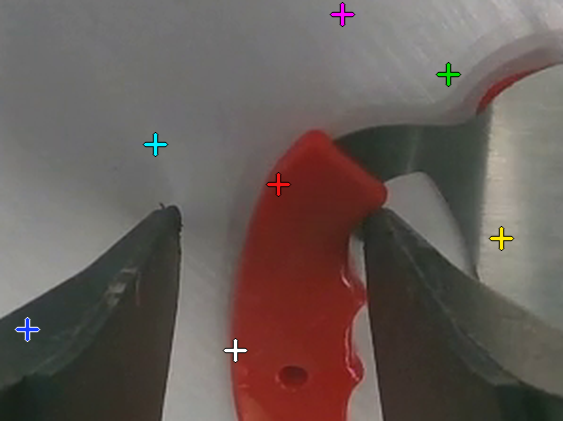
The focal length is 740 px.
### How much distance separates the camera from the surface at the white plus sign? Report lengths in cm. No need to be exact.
From where the picture was taken, the surface at the white plus sign is about 16cm away.

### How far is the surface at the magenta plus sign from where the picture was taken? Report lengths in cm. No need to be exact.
The distance from the camera to the surface at the magenta plus sign comes out to 13cm.

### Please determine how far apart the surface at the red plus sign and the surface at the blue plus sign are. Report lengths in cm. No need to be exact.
The distance separating the surface at the red plus sign and the surface at the blue plus sign is roughly 7cm.

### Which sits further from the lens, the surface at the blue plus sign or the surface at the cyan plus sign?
Of the surface at the cyan plus sign and the surface at the blue plus sign, the camera is farther from the surface at the cyan plus sign.

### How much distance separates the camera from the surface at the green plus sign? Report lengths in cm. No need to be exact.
The depth at the surface at the green plus sign is 13cm.

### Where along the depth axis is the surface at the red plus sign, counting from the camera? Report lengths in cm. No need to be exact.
The estimated depth of the surface at the red plus sign from the camera is 14cm.

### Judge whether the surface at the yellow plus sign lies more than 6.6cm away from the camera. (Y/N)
Y

